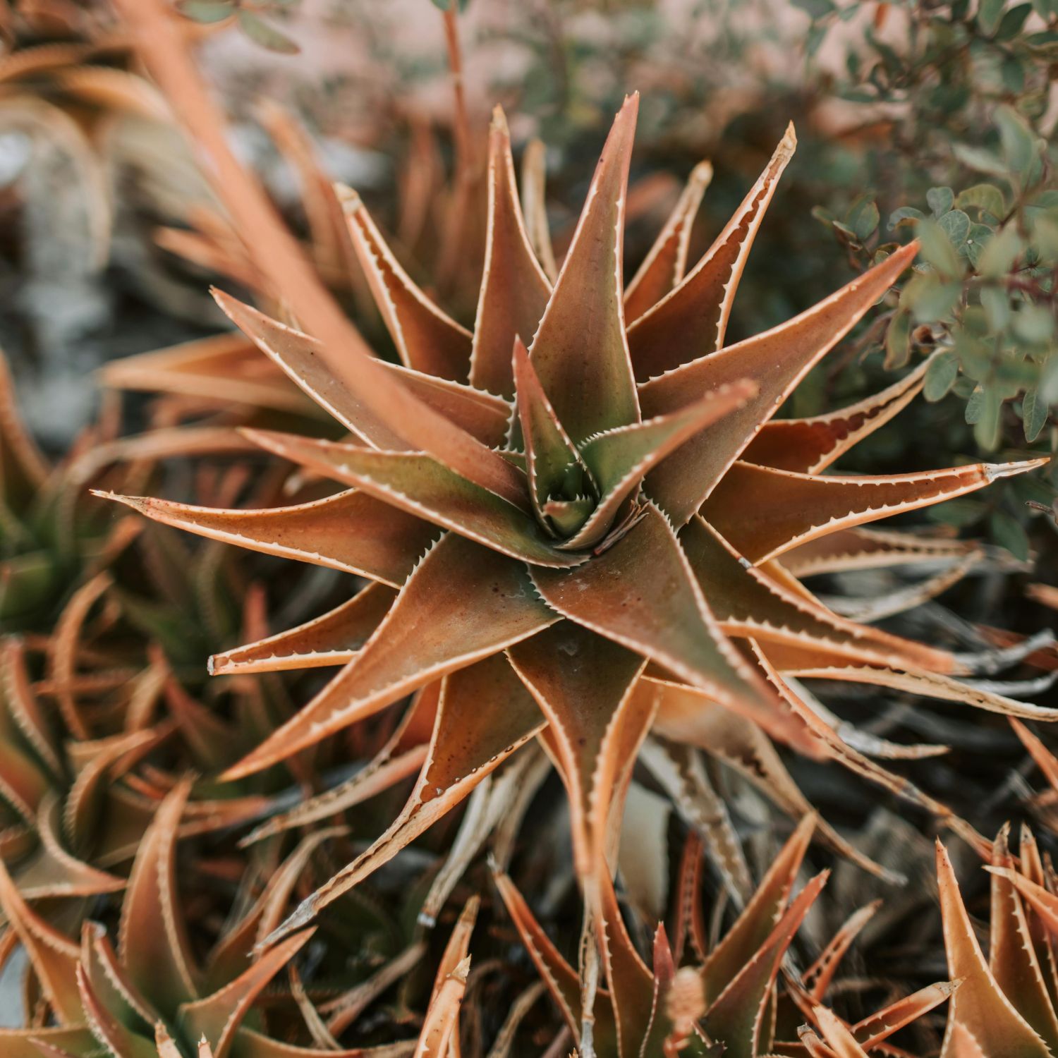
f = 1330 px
Give me a length estimate for the small green leaf at pixel [1016, 140]. [millimetres] Format: JSON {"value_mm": 25}
Q: distance between the pointed leaf at pixel [594, 305] and the small green leaf at pixel [1016, 140]? [millimetres] Format: JSON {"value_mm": 158}
